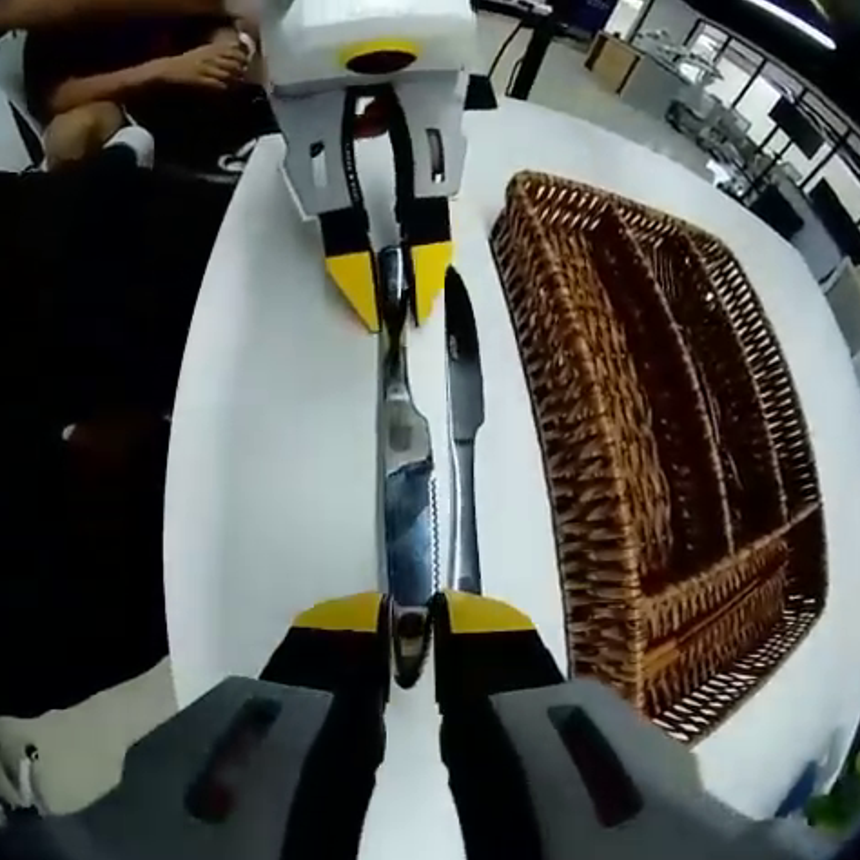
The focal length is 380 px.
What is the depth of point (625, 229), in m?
0.209
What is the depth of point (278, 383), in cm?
18.3
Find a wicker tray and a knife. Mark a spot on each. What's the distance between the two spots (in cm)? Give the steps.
Wicker tray: pixel (679, 461), depth: about 18.2 cm
Knife: pixel (405, 434), depth: about 16.4 cm
Gap in the image plane: about 16.0 cm
Depth gap = 18.2 - 16.4 = 1.8 cm
Distance = sqrt(gap in the image plane^2 + depth gap^2) = sqrt(16.0^2 + 1.8^2) = 16.1 cm
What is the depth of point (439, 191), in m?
0.149
